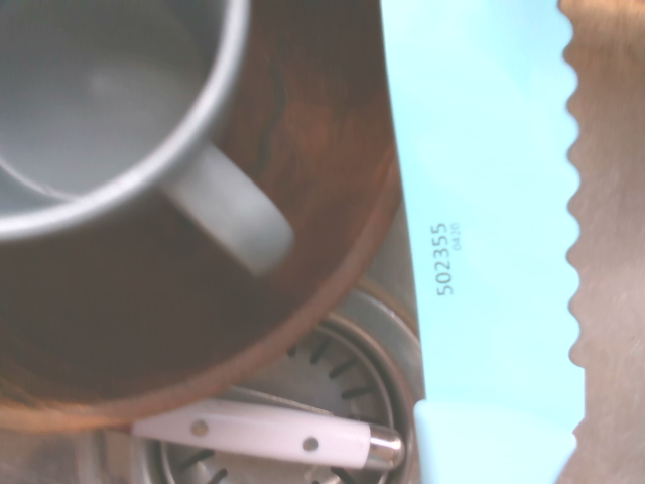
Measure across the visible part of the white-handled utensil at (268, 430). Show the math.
Actual size ≈ 1.5 cm
Edge pixels: (264, 457), (272, 407)
Size in pixels = √((272 - 264)² + (457 - 407)²) = 51 px
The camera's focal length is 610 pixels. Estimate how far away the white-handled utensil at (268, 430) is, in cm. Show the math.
Depth = focal length · actual size / size in pixels = 610 · 1.5 / 51 = 17.9 cm
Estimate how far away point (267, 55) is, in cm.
19.1
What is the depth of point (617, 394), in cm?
21.0
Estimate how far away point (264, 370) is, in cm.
21.5
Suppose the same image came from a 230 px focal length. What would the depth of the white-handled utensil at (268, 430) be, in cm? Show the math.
Depth = focal length · actual size / size in pixels = 230 · 1.5 / 51 = 6.8 cm
